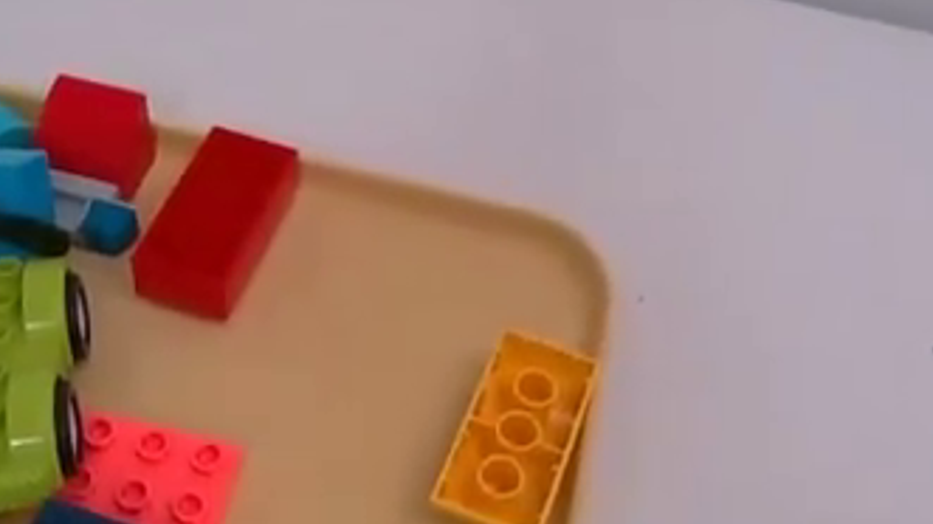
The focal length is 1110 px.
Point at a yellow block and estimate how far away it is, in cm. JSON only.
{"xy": [522, 426], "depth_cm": 32.3}
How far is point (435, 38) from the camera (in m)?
0.462
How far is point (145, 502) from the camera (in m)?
0.307
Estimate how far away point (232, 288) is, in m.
0.354
